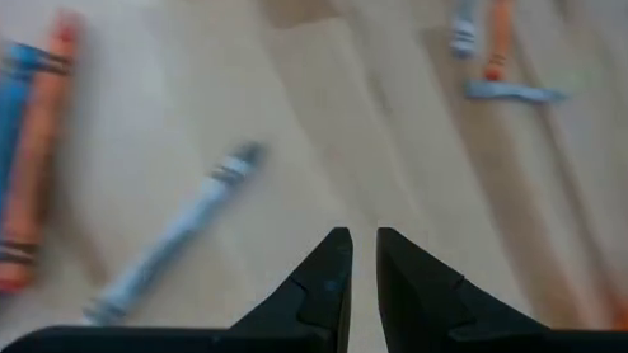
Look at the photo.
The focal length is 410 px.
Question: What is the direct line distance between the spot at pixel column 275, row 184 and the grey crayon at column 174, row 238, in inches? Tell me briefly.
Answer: Roughly 2 inches.

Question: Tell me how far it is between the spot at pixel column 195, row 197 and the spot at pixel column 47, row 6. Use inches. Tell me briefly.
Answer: Just about 3 inches.

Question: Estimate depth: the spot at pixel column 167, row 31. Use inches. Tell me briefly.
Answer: 6 inches or so.

